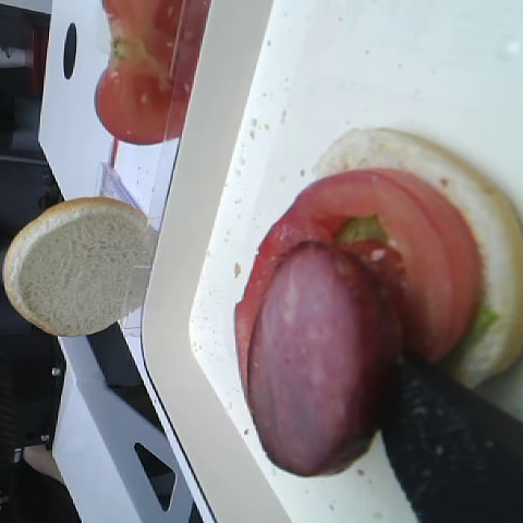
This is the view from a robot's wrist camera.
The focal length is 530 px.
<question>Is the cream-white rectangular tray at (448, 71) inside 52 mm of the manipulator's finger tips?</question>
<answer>No.</answer>
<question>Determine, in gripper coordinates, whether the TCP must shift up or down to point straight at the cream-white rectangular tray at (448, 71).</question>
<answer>Up.</answer>
